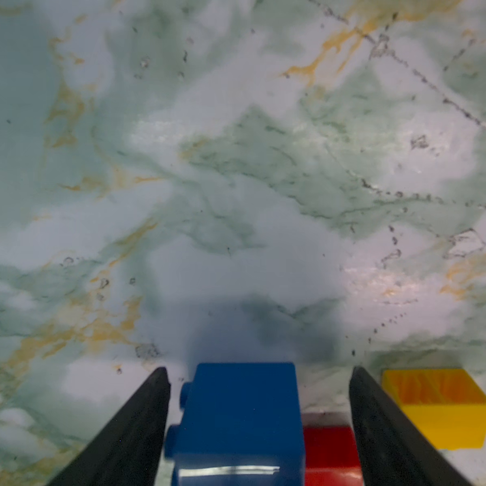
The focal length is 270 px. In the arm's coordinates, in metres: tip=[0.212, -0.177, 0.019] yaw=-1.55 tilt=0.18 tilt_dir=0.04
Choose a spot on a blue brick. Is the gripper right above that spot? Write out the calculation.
Blue brick: pixel (243, 421)
Going straight down, the gripper lands at: (253, 374)
Error right in the image ≈ -0.003 m
Error up in the image ≈ -0.006 m
Image right, in the arm's axes = (cos(yaw), sin(yaw)) = (cos(-1.55), sin(-1.55)) = (0.021, -1.000)
Image up, in the arm's axes = (-sin(yaw), cos(yaw)) = (1.000, 0.021)
Move = error right * image right + error up * image up = -0.003 * (0.021, -1.000) + (-0.006) * (1.000, 0.021) = (-0.006, 0.003) m
Target = tip + move = (0.212, -0.177) + (-0.006, 0.003) = (0.206, -0.174) m
Distance to move = sqrt((-0.006)^2 + 0.003^2) = 0.007 m
Lined up (within 0.02 m)? 0.007 < 0.02, so yes
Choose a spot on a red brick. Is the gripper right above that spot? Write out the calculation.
Red brick: pixel (327, 450)
Going straight down, the gripper lands at: (253, 374)
Error right in the image ≈ 0.029 m
Error up in the image ≈ -0.036 m
Image right, in the arm's axes = (cos(yaw), sin(yaw)) = (cos(-1.55), sin(-1.55)) = (0.021, -1.000)
Image up, in the arm's axes = (-sin(yaw), cos(yaw)) = (1.000, 0.021)
Move = error right * image right + error up * image up = 0.029 * (0.021, -1.000) + (-0.036) * (1.000, 0.021) = (-0.035, -0.030) m
Target = tip + move = (0.212, -0.177) + (-0.035, -0.030) = (0.177, -0.207) m
Distance to move = sqrt((-0.035)^2 + (-0.030)^2) = 0.046 m
Lined up (within 0.02 m)? 0.046 >= 0.02, so no
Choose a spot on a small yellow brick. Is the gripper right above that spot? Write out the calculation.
Small yellow brick: pixel (441, 408)
Going straight down, the gripper lands at: (253, 374)
Error right in the image ≈ 0.064 m
Error up in the image ≈ -0.007 m
Image right, in the arm's axes = (cos(yaw), sin(yaw)) = (cos(-1.55), sin(-1.55)) = (0.021, -1.000)
Image up, in the arm's axes = (-sin(yaw), cos(yaw)) = (1.000, 0.021)
Move = error right * image right + error up * image up = 0.064 * (0.021, -1.000) + (-0.007) * (1.000, 0.021) = (-0.006, -0.064) m
Target = tip + move = (0.212, -0.177) + (-0.006, -0.064) = (0.206, -0.241) m
Distance to move = sqrt((-0.006)^2 + (-0.064)^2) = 0.064 m
Lined up (within 0.02 m)? 0.064 >= 0.02, so no
